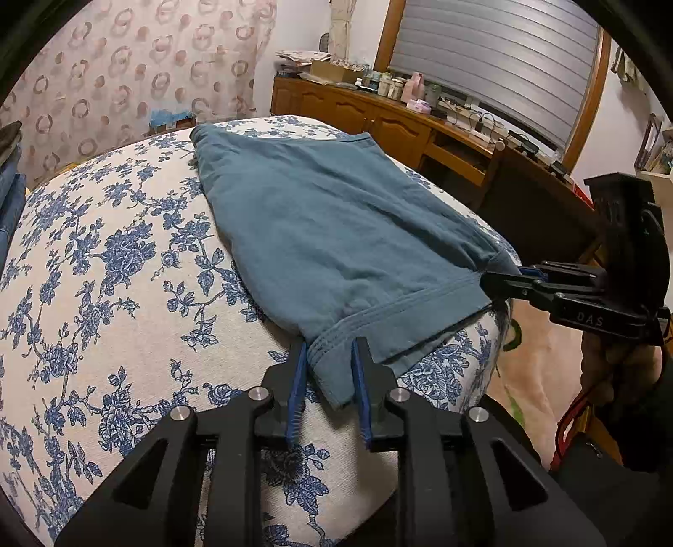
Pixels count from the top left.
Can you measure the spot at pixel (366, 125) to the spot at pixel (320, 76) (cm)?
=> The real-world distance between the spot at pixel (366, 125) and the spot at pixel (320, 76) is approximately 60.9 cm.
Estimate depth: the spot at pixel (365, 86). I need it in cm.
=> The distance from the camera to the spot at pixel (365, 86) is 143.8 cm.
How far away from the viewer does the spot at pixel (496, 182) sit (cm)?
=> Measured from the camera, the spot at pixel (496, 182) is 64.5 cm away.
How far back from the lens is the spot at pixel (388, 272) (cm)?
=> Seen from the camera, the spot at pixel (388, 272) lies at a depth of 16.1 cm.
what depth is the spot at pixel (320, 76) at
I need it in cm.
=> The spot at pixel (320, 76) sits 142.1 cm from the camera.
